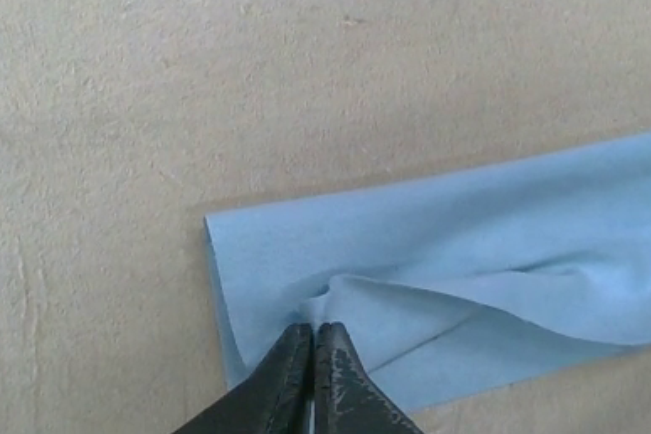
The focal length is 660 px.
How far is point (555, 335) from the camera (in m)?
0.187
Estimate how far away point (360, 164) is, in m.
0.170
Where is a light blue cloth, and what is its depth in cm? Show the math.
Location: (490, 276)
Endpoints: (440, 177), (479, 390)
Span in pixels = √((479 − 440)² + (390 − 177)²) = 217 px
True span ≈ 6.0 cm
Distance from the camera = focal length × true span ÷ span in pixels = 660 × 6.0 ÷ 217 = 18.2 cm
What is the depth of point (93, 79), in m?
0.149
